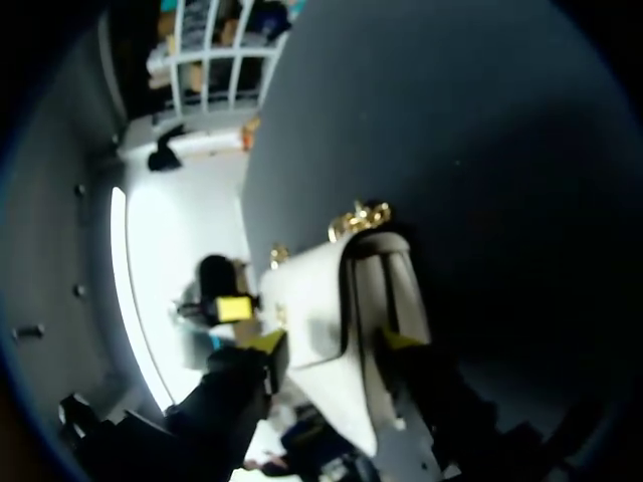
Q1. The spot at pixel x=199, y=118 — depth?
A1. 237 cm

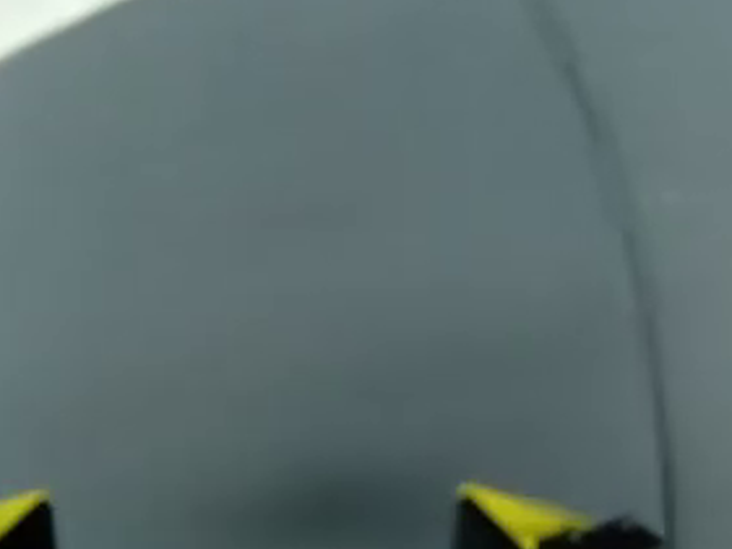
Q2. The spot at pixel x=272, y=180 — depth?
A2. 25 cm

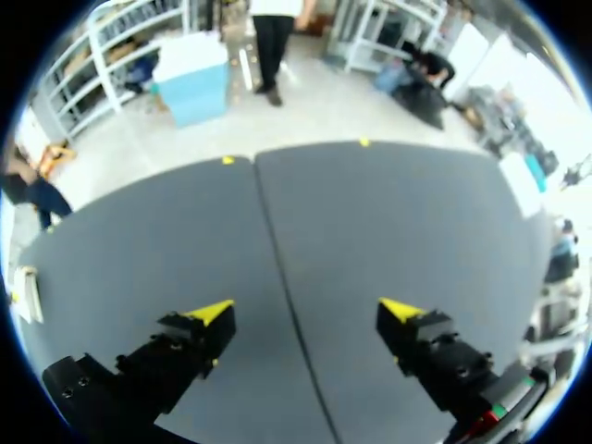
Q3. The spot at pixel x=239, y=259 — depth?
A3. 24 cm

